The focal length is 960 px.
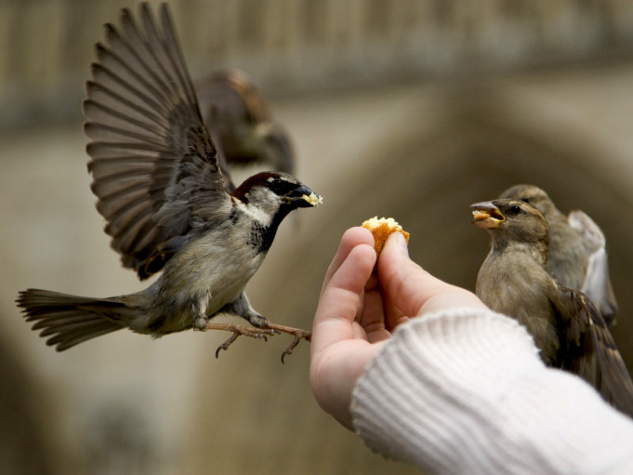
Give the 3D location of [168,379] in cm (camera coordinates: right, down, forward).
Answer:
(-123, 118, 801)

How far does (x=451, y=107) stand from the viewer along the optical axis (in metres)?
7.73

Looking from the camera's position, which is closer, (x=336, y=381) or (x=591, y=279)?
(x=336, y=381)

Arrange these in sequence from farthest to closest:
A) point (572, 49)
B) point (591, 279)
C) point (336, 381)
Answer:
1. point (572, 49)
2. point (591, 279)
3. point (336, 381)

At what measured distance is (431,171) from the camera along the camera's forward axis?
315 inches

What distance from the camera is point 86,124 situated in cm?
207

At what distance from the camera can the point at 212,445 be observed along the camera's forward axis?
7.71m

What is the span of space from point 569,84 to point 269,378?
3.40 m

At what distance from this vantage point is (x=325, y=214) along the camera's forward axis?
7875 mm

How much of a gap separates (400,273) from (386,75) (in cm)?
623

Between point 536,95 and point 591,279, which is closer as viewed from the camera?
point 591,279

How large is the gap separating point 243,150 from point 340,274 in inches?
82.5

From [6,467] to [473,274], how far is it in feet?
14.9

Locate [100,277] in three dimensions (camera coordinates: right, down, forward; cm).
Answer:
(-185, 34, 827)

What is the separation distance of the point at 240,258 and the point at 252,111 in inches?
69.6

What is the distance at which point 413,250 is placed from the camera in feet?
27.5

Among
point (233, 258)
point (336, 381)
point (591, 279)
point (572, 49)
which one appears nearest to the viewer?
point (336, 381)

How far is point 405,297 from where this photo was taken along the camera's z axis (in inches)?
67.7

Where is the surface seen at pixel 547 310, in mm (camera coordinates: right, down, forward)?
(543, 171, 2254)

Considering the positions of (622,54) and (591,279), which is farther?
(622,54)

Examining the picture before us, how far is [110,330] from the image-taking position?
2.29 m

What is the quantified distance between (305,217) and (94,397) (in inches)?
94.6

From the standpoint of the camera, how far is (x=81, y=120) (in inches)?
338
